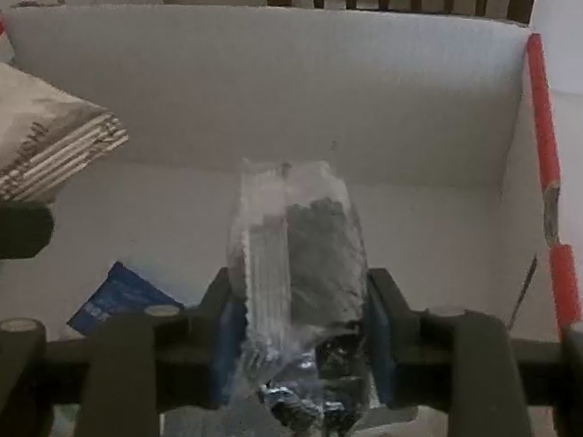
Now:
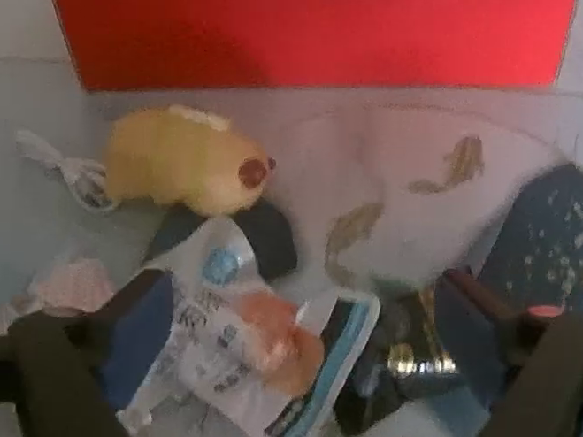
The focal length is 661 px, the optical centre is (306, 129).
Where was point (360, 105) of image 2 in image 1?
out of view
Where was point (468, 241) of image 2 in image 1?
out of view
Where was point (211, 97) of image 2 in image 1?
out of view
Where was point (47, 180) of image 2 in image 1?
out of view
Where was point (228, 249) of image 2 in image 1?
out of view
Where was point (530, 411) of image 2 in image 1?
on the gripper
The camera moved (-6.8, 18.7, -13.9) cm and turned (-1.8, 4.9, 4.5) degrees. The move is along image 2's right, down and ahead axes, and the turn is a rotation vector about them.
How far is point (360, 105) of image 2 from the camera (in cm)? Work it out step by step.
Same point in image 1: out of view, so can't triangulate
Depth ≈ 36.5 cm
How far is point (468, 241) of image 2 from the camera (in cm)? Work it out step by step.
Same point in image 1: out of view, so can't triangulate
Depth ≈ 29.8 cm
